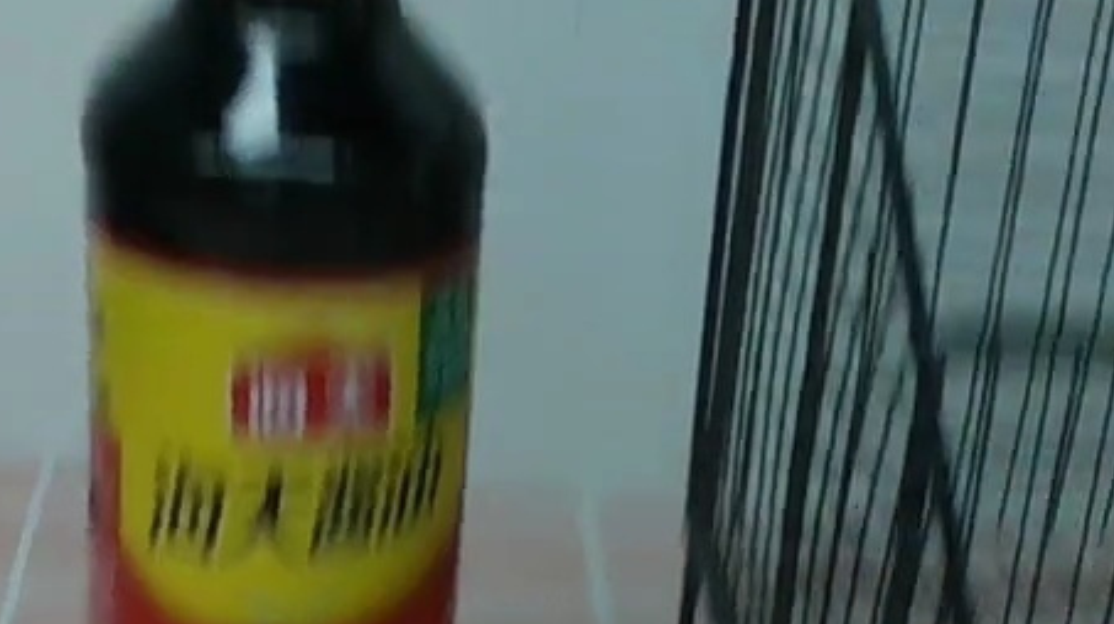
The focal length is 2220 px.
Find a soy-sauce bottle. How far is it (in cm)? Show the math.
Position in the image: (269, 480)
Opposite edges: (90, 325), (476, 329)
Span in the image = √((476 − 90)² + (329 − 325)²) = 386 px
True span ≈ 5.8 cm
Distance from the camera = focal length × true span ÷ span in the image = 2220 × 5.8 ÷ 386 = 33.4 cm
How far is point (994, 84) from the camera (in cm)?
57.7
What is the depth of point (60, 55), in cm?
56.0
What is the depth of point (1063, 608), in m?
0.622
